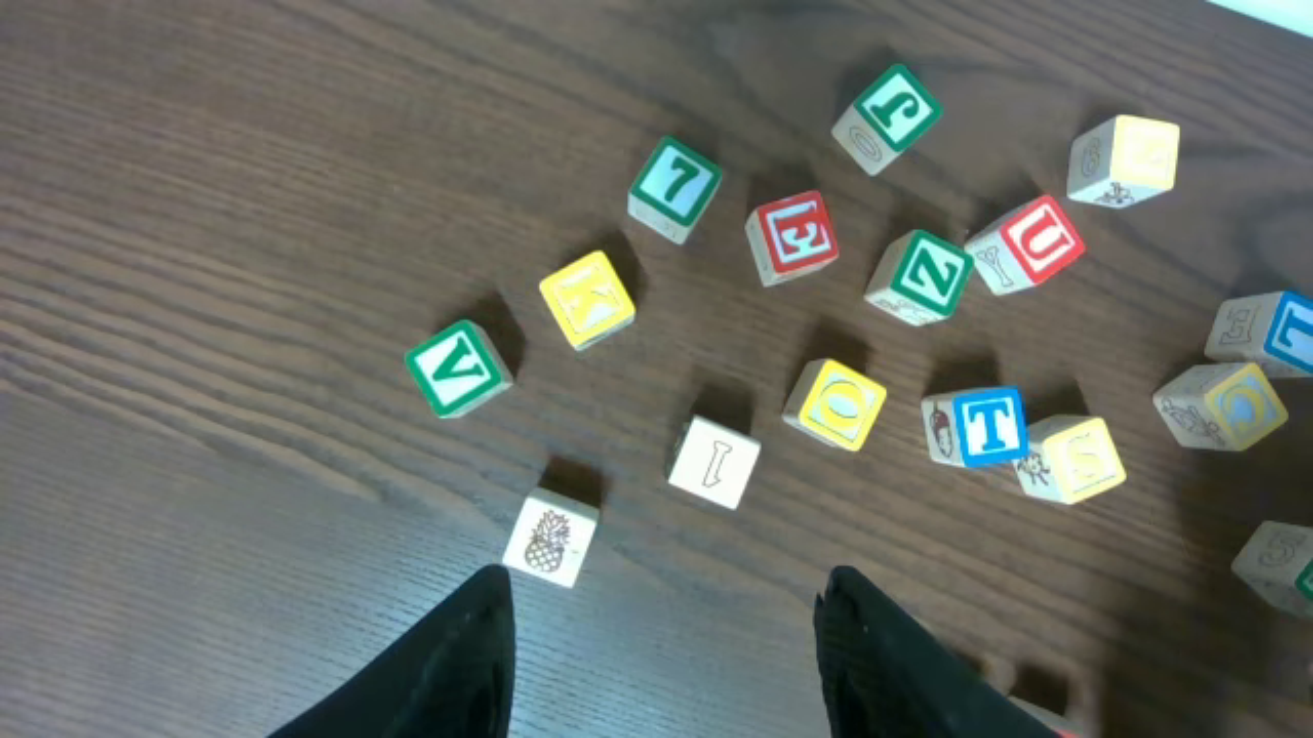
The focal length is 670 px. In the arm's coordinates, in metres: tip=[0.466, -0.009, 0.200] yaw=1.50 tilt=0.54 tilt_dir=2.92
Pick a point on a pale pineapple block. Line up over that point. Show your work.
Pale pineapple block: at (559, 521)
Going straight down, the gripper lands at: (617, 480)
Error right in the picture ≈ -0.024 m
Error up in the picture ≈ -0.014 m
Picture right, in the arm's axes = (cos(yaw), sin(yaw)) = (cos(1.50), sin(1.50)) = (0.071, 0.997)
Picture up, in the arm's axes = (-sin(yaw), cos(yaw)) = (-0.997, 0.071)
Move = error right × picture right + error up × picture up = -0.024 × (0.071, 0.997) + (-0.014) × (-0.997, 0.071) = (0.012, -0.025) m
Goal = tip + move = (0.466, -0.009) + (0.012, -0.025) = (0.478, -0.034) m
Length of the move = √(0.012² + (-0.025)²) = 0.028 m
Lined up before moving (within 0.02 m)? 0.028 ≥ 0.02, so no
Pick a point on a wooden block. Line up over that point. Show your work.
Wooden block: at (678, 183)
Going straight down, the gripper lands at: (617, 480)
Error right in the picture ≈ 0.022 m
Error up in the picture ≈ 0.125 m
Picture right, in the arm's axes = (cos(yaw), sin(yaw)) = (cos(1.50), sin(1.50)) = (0.071, 0.997)
Picture up, in the arm's axes = (-sin(yaw), cos(yaw)) = (-0.997, 0.071)
Move = error right × picture right + error up × picture up = 0.022 × (0.071, 0.997) + 0.125 × (-0.997, 0.071) = (-0.123, 0.031) m
Goal = tip + move = (0.466, -0.009) + (-0.123, 0.031) = (0.343, 0.022) m
Length of the move = √((-0.123)² + 0.031²) = 0.127 m
Lined up before moving (within 0.02 m)? 0.127 ≥ 0.02, so no
